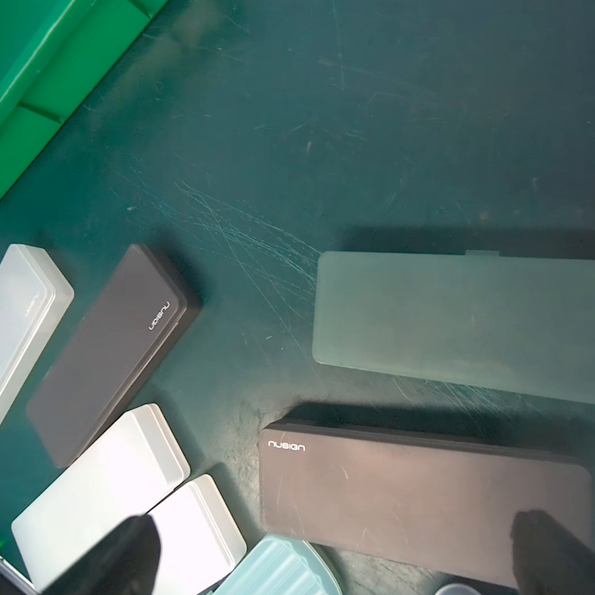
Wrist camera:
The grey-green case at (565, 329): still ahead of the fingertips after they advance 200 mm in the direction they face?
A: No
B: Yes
A
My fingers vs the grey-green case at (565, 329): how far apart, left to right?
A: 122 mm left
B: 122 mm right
B
